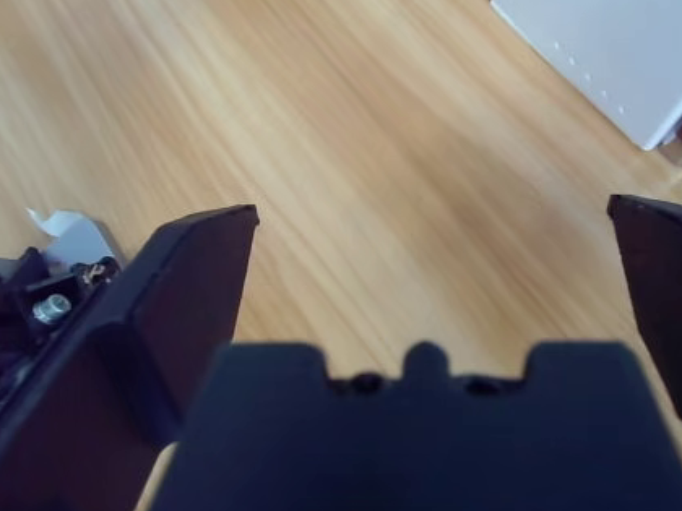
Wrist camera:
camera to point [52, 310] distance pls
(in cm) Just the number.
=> 28.8
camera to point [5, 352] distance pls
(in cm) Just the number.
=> 26.9
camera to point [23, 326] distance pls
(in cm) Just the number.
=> 28.2
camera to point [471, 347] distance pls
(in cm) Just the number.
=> 24.8
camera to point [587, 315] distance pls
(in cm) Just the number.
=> 23.0
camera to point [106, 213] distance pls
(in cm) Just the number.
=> 33.4
